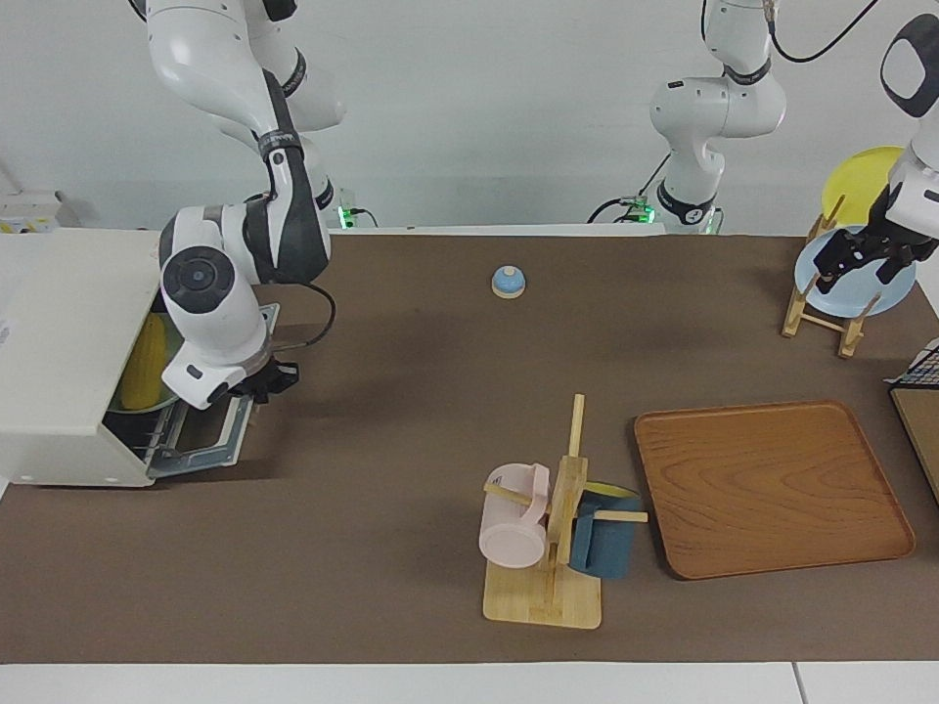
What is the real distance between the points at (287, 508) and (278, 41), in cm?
74.4
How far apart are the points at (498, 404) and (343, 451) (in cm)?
26.2
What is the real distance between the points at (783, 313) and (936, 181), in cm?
52.9
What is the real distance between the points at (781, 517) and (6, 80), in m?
2.06
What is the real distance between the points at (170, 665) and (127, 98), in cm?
149.2
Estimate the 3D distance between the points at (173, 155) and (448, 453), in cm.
139.9
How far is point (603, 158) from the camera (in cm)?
185.2
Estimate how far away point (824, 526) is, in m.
0.89
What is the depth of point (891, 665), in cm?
79.0
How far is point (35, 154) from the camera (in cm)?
174.4
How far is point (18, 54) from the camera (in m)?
1.51
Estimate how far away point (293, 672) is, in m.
0.77
